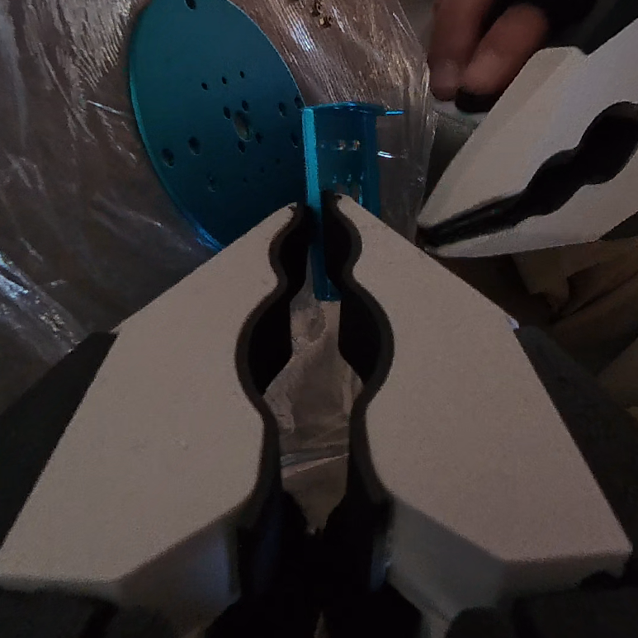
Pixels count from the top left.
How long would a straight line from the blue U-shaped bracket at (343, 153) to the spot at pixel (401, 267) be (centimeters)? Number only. 5.0
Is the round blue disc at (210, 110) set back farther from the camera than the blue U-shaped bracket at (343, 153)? yes
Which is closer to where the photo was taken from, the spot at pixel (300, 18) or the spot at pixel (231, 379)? spot at pixel (231, 379)
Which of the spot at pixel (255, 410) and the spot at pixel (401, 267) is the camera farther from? spot at pixel (401, 267)
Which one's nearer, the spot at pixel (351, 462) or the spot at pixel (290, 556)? spot at pixel (351, 462)
